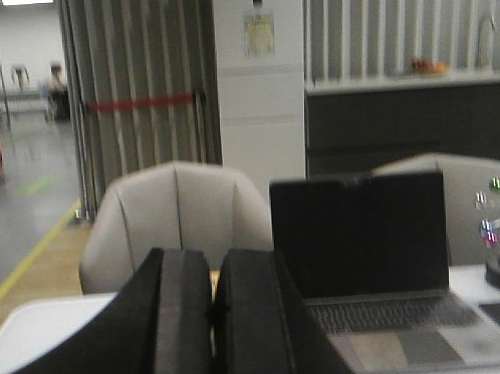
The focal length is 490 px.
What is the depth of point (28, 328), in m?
0.828
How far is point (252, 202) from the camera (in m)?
1.175
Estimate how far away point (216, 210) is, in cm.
119.0
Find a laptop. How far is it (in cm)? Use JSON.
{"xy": [360, 238], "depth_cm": 84.6}
